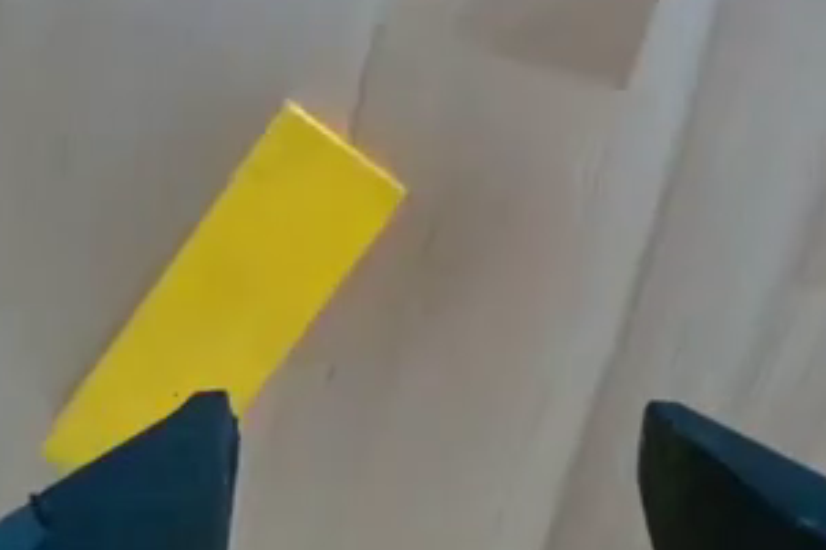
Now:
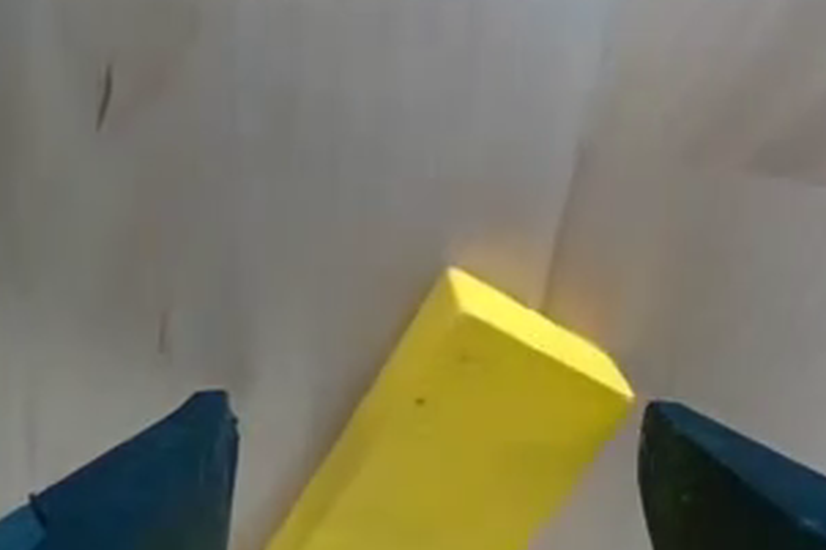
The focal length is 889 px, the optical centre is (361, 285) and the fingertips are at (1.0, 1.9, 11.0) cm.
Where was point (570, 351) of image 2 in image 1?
[367, 160]
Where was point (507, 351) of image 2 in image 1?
[328, 150]
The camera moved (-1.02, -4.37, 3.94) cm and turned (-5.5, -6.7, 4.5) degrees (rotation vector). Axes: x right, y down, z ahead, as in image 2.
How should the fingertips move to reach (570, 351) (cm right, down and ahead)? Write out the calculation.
Match in image 1: (367, 160)
Lens distortion: small
With the camera's turn undone = (367, 160) rotated by (5.5, 6.7, -4.5) degrees = (459, 66)
Shift in y = 66 − 351 = -285 px
Pixels from centre = 66 − 285 = -219 px
Depth = (focal length × move down − pixels from centre × move ahead) ÷ shift = (889 × (-4.37) − (-219) × 3.94) ÷ (-285) = (-3884.93 − (-862.86)) ÷ (-285) = -3022.07 ÷ (-285) = 10.6 cm
Right of the camera = (x − centre x) × depth ÷ focal length = (570 − 361) × 10.6 ÷ 889 = 2.5 cm
Down from the camera = (y − centre y) × depth ÷ focal length = (351 − 285) × 10.6 ÷ 889 = 0.8 cm
Offset = (right, down, depth) − fingertips = (2.5, 0.8, 10.6) − (1.0, 1.9, 11.0) = (1.5, -1.1, -0.4) cm
Would the fingertips close on that exact spot? maybe
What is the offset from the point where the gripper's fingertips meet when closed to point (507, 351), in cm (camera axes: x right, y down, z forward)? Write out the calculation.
Match in image 1: (328, 150)
Lens distortion: small
With the camera's turn undone = (328, 150) rotated by (5.5, 6.7, -4.5) degrees = (418, 60)
Shift in y = 60 − 351 = -291 px
Pixels from centre = 60 − 285 = -225 px
Depth = (focal length × move down − pixels from centre × move ahead) ÷ shift = (889 × (-4.37) − (-225) × 3.94) ÷ (-291) = (-3884.93 − (-886.5)) ÷ (-291) = -2998.43 ÷ (-291) = 10.3 cm
Right of the camera = (x − centre x) × depth ÷ focal length = (507 − 361) × 10.3 ÷ 889 = 1.7 cm
Down from the camera = (y − centre y) × depth ÷ focal length = (351 − 285) × 10.3 ÷ 889 = 0.8 cm
Offset = (right, down, depth) − fingertips = (1.7, 0.8, 10.3) − (1.0, 1.9, 11.0) = (0.7, -1.1, -0.7) cm
Would the fingertips close on that exact spot? maybe
